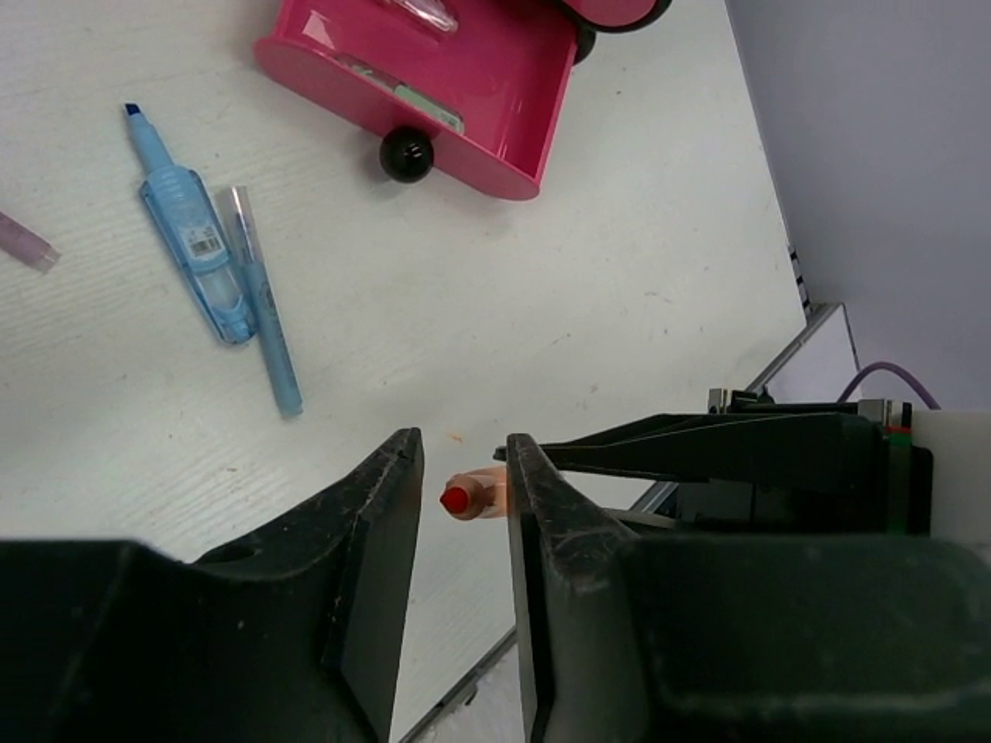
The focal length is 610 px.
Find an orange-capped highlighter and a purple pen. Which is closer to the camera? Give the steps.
Orange-capped highlighter: pixel (473, 494), depth ~ 16.5 cm
Purple pen: pixel (39, 251), depth ~ 25.4 cm
Comparison: 16.5 < 25.4
Closer to the camera: orange-capped highlighter
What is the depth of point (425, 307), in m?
0.38
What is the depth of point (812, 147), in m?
0.63
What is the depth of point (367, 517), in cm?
9.0
